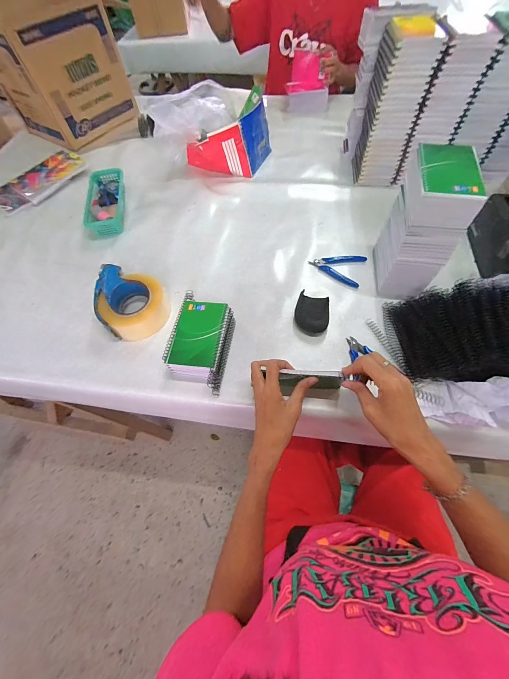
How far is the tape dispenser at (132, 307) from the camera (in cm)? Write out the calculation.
Opposite edges: (93, 305), (170, 306)
Actual size ≈ 15.3 cm
Size in the image = √((170 - 93)² + (306 - 305)²) = 77 px
Focal length ≈ 280 px
Distance = focal length · actual size / size in the image = 280 · 15.3 / 77 = 55.6 cm
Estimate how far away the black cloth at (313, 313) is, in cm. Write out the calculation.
Opposite edges: (303, 290), (304, 333)
Actual size ≈ 8.7 cm
Size in the image = √((304 - 303)² + (333 - 290)²) = 43 px
Distance = focal length · actual size / size in the image = 280 · 8.7 / 43 = 56.7 cm
